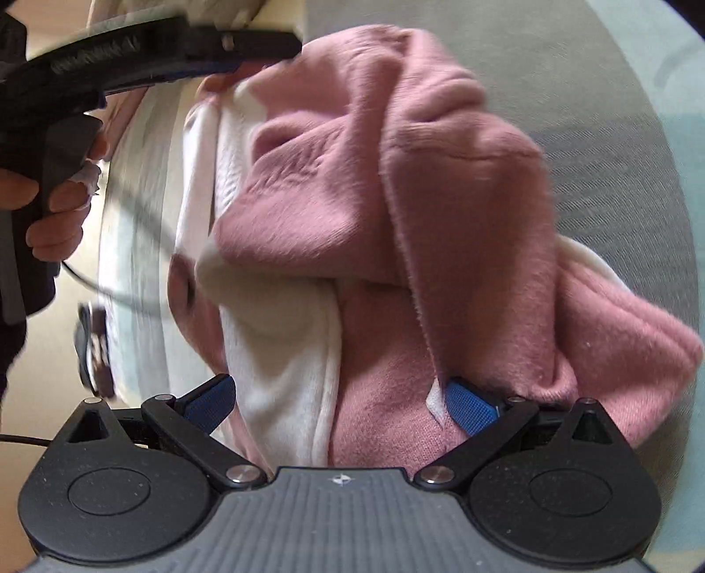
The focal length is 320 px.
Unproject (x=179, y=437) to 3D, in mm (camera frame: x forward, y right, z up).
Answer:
(66, -38, -32)

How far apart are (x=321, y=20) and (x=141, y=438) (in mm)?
394

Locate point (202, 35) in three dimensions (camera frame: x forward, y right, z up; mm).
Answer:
(91, -56, 109)

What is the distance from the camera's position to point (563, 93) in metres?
0.13

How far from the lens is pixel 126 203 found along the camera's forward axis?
2.470 ft

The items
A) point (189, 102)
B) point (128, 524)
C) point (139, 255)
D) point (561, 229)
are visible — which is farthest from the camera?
point (139, 255)

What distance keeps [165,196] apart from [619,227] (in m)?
0.62

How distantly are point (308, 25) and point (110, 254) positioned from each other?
38.01 inches

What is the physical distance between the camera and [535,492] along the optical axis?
49mm

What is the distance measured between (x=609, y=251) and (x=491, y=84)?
125 millimetres

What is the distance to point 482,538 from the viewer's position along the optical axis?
0.04 m

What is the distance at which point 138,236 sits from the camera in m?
0.63

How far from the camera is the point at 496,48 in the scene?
0.499 ft

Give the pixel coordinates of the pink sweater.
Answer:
(463, 185)

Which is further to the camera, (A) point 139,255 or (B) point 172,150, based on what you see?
(A) point 139,255

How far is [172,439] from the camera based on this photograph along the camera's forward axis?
0.07 metres

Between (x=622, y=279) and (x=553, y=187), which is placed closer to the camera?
(x=622, y=279)

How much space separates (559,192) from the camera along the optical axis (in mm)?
139
